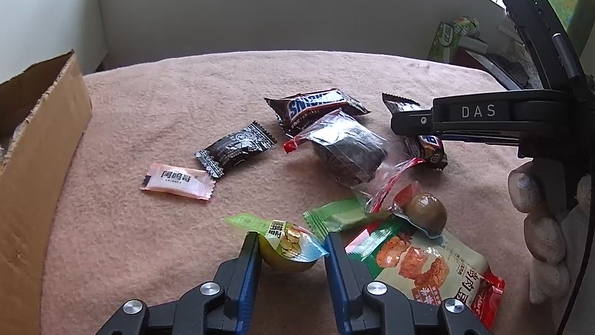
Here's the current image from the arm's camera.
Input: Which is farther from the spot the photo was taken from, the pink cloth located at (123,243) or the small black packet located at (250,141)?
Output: The small black packet.
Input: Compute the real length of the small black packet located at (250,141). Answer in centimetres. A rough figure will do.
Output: Roughly 5 centimetres.
